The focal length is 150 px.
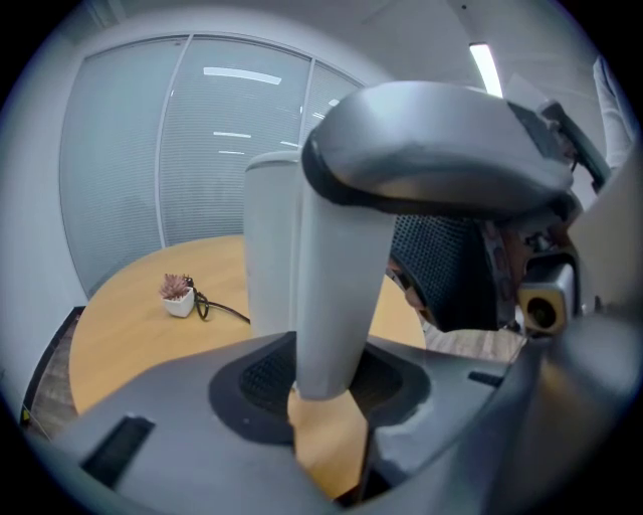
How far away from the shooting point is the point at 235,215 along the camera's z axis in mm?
1055

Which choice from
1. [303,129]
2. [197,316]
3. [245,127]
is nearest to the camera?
[197,316]

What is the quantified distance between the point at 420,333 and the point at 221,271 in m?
0.586

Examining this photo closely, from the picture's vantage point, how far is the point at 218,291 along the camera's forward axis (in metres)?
0.345

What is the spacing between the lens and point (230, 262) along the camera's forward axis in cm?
50.8

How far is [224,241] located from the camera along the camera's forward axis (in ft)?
2.296

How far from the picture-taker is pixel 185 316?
0.238m

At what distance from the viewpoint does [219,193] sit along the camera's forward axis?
0.932 meters

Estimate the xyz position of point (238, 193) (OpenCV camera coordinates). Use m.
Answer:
(-0.611, -0.480, 1.005)

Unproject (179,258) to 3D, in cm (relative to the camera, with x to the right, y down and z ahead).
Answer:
(-54.3, 0.1, 46.0)

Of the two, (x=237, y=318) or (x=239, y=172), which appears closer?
(x=237, y=318)

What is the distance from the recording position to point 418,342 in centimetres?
27.2

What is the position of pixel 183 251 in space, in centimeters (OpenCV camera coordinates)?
(-58.2, -2.5, 51.5)

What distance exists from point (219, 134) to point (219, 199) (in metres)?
0.476

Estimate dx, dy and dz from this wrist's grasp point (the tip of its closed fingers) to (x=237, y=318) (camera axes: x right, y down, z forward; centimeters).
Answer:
(-17.7, 7.1, 16.6)

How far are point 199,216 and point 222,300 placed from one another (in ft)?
3.155

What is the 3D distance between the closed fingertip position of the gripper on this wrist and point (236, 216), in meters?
1.212

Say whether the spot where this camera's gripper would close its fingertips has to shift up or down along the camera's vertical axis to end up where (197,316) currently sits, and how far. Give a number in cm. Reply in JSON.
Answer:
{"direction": "down", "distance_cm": 6.9}

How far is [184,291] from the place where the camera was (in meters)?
0.240

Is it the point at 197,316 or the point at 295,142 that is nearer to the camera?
the point at 197,316

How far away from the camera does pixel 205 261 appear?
0.483 m

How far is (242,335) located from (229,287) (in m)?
0.178

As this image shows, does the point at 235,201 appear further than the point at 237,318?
Yes

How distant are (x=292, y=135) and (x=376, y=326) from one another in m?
1.393

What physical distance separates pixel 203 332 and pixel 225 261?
13.40 inches

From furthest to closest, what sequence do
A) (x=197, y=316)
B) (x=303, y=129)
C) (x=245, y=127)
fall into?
(x=303, y=129) > (x=245, y=127) > (x=197, y=316)
